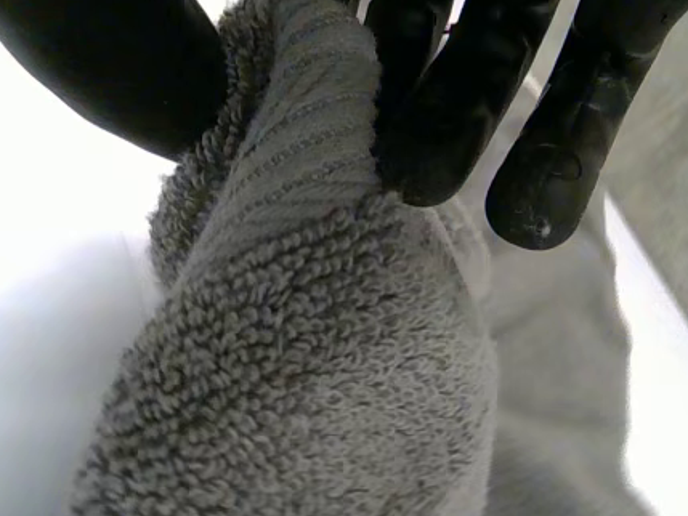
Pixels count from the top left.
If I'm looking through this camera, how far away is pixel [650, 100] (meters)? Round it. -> 0.62
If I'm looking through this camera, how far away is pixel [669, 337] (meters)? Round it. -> 0.55
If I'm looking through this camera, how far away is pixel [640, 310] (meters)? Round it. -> 0.54
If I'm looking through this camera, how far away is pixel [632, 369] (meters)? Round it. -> 0.48
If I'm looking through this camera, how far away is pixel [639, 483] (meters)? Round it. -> 0.41
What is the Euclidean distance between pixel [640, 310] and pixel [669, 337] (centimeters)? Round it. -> 4
